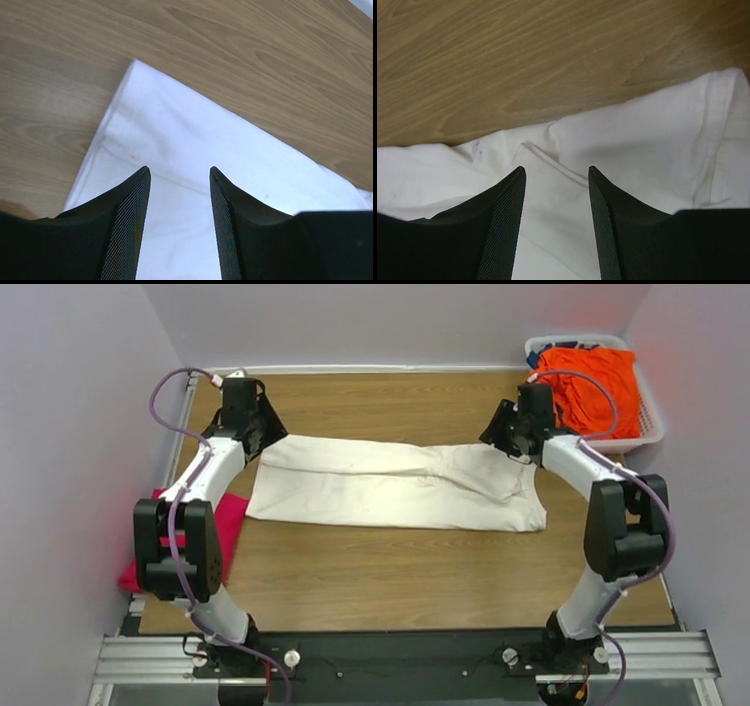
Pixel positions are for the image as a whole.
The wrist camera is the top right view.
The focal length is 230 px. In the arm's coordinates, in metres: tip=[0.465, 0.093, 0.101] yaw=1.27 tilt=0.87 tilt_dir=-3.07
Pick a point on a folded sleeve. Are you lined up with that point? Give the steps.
Folded sleeve: at (633, 128)
Going straight down, the gripper lands at: (588, 156)
Gap right in the picture ≈ 0.039 m
Gap up in the picture ≈ 0.026 m
Picture right, in the arm's axes = (cos(yaw), sin(yaw)) = (cos(1.27), sin(1.27)) = (0.296, 0.955)
Picture up, in the arm's axes = (-sin(yaw), cos(yaw)) = (-0.955, 0.296)
Move = gap right × picture right + gap up × picture up = 0.039 × (0.296, 0.955) + 0.026 × (-0.955, 0.296) = (-0.013, 0.045) m
New position = tip + move = (0.465, 0.093) + (-0.013, 0.045) = (0.452, 0.138) m
Distance to move = √((-0.013)² + 0.045²) = 0.047 m
Lined up (within 0.02 m)? 0.047 ≥ 0.02, so no
